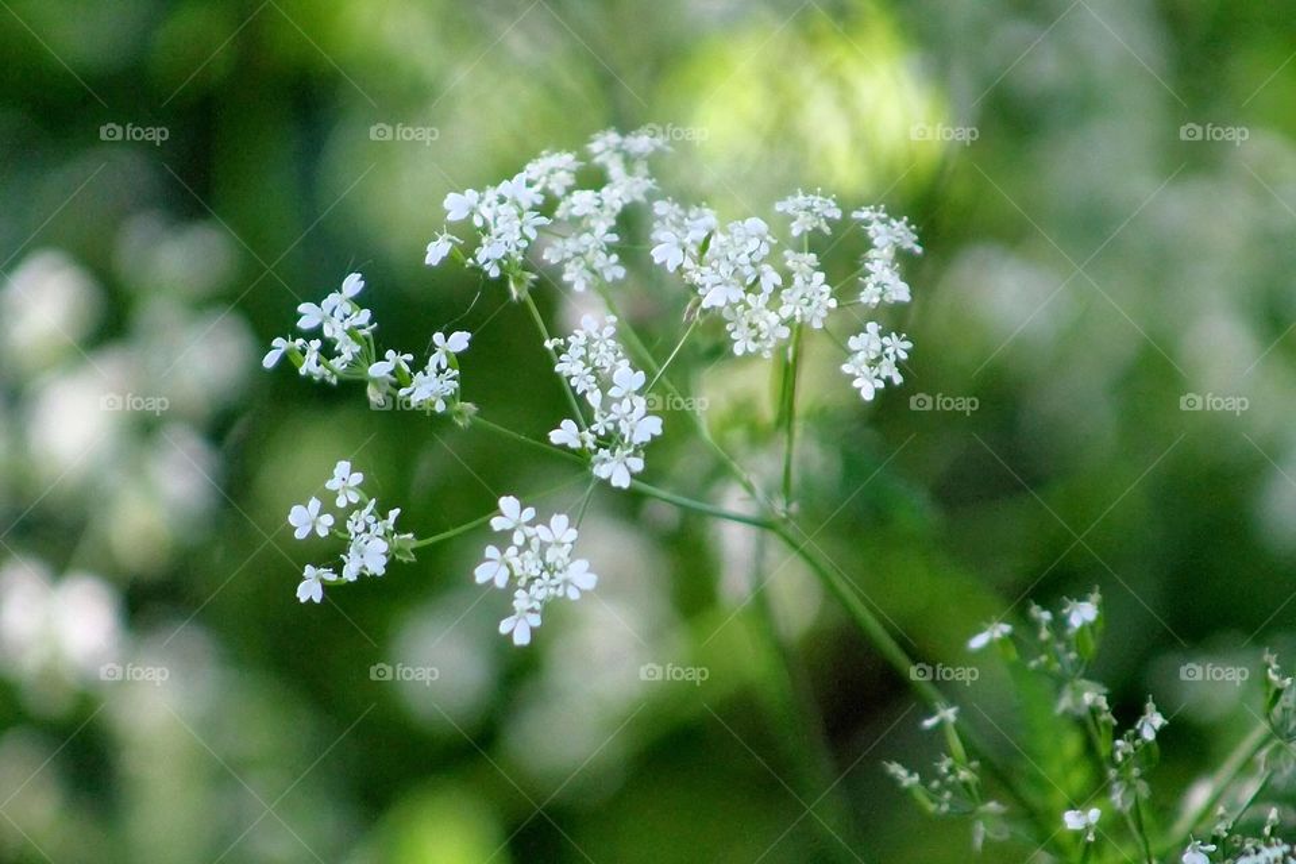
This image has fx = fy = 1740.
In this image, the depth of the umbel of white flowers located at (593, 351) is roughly 15.4 centimetres.
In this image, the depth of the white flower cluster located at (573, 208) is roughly 16.1 centimetres.
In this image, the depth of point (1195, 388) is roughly 21.9 centimetres.
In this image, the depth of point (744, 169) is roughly 21.9 centimetres.
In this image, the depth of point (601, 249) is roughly 16.2 centimetres.
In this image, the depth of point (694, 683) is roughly 22.0 centimetres.
